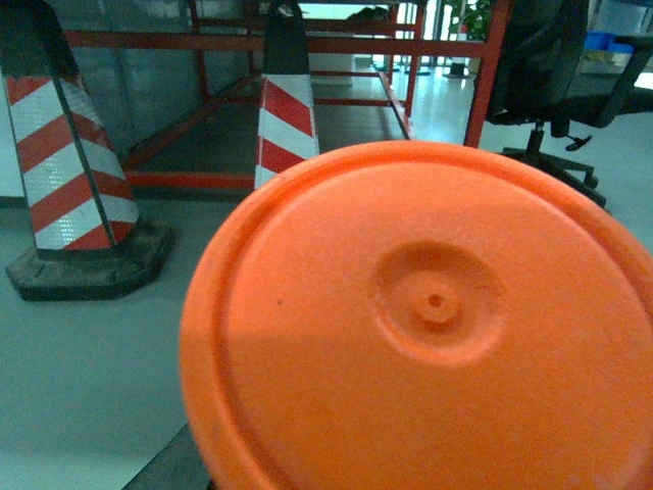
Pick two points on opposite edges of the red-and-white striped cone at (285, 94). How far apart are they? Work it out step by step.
Actual size ≈ 11.6 cm
Edge pixels: (262, 93), (312, 96)
Size in pixels = √((312 - 262)² + (96 - 93)²) = 50 px
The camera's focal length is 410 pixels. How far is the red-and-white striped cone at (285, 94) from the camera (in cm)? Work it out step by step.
Distance = focal length × actual size / size in pixels = 410 × 11.6 / 50 = 95.1 cm
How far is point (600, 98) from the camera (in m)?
1.322
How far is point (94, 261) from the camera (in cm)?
105.5
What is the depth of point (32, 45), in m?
0.850
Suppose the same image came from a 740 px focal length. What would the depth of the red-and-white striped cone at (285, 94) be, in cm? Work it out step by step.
Distance = focal length × actual size / size in pixels = 740 × 11.6 / 50 = 171.7 cm
